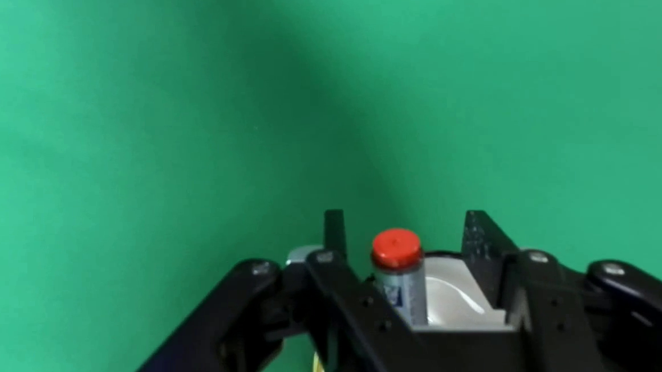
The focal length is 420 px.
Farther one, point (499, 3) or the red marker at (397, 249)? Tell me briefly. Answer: Point (499, 3) is further.
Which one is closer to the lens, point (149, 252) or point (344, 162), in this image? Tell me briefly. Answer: point (149, 252)
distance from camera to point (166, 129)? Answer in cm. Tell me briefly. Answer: That's 26.1 centimetres.
